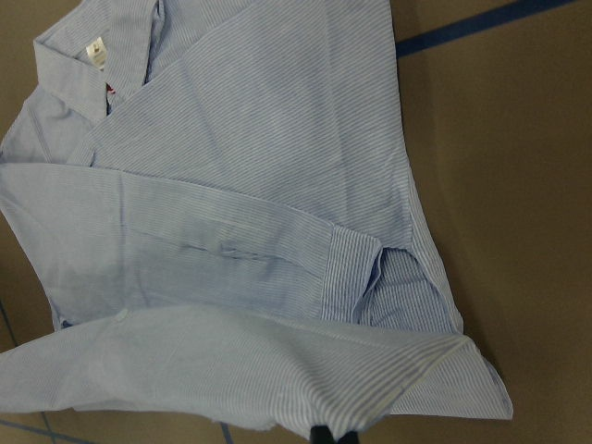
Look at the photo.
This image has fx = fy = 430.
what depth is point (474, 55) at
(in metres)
About 0.265 m from the camera.
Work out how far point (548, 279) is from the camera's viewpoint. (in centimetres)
It's 27.9 cm away.
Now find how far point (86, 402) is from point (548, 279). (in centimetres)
roughly 33.7 cm
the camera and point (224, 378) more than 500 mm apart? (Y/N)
N
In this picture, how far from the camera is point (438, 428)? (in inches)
Its depth is about 13.7 in.
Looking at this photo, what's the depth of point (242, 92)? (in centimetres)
Point (242, 92) sits about 34.1 cm away.
